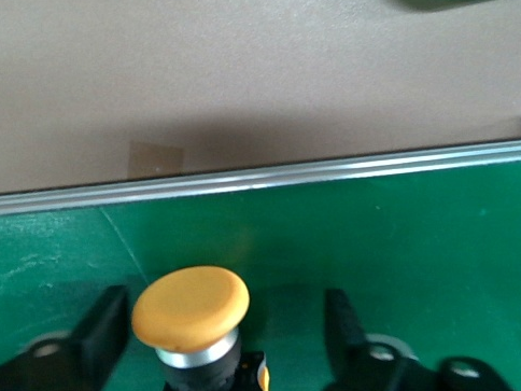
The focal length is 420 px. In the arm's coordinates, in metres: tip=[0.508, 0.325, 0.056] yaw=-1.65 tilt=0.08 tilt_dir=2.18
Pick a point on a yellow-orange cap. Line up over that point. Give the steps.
Yellow-orange cap: at (193, 307)
Spot straight below the gripper: (229, 305)
Gap right in the image ≈ -0.007 m
Gap up in the image ≈ 0.018 m
Image right, in the arm's axes = (cos(yaw), sin(yaw)) = (cos(-1.65), sin(-1.65)) = (-0.079, -0.997)
Image up, in the arm's axes = (-sin(yaw), cos(yaw)) = (0.997, -0.079)
Move = gap right × image right + gap up × image up = -0.007 × (-0.079, -0.997) + 0.018 × (0.997, -0.079) = (0.018, 0.006) m
Goal = tip + move = (0.508, 0.325) + (0.018, 0.006) = (0.526, 0.331) m
Length of the move = √(0.018² + 0.006²) = 0.019 m
Lined up to begin with (within 0.02 m)? 0.019 < 0.02, so yes
